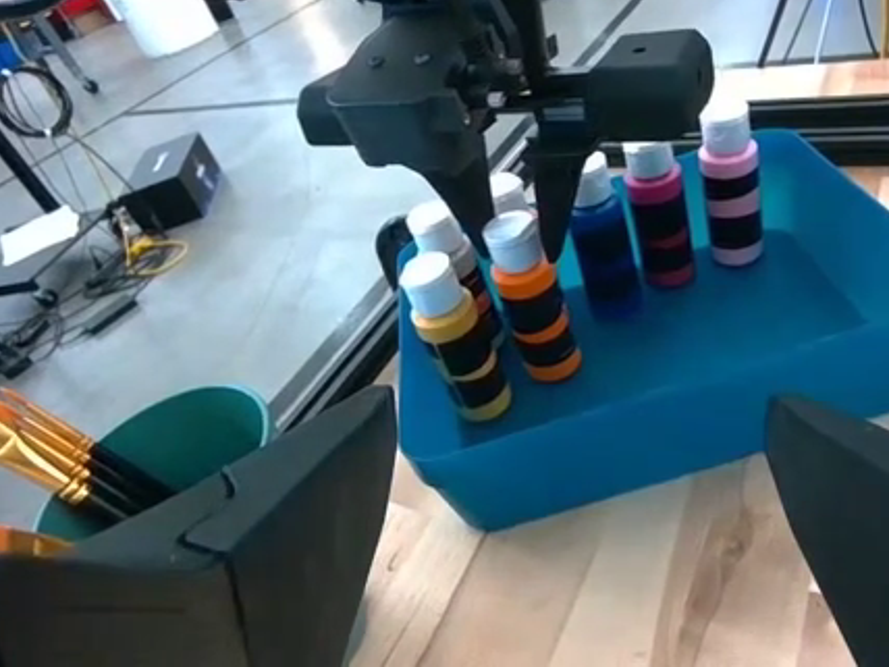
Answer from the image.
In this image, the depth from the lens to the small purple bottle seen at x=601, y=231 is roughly thirty-eight centimetres.
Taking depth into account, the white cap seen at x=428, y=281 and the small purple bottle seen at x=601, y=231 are eleven centimetres apart.
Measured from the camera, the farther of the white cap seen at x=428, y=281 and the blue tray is the white cap.
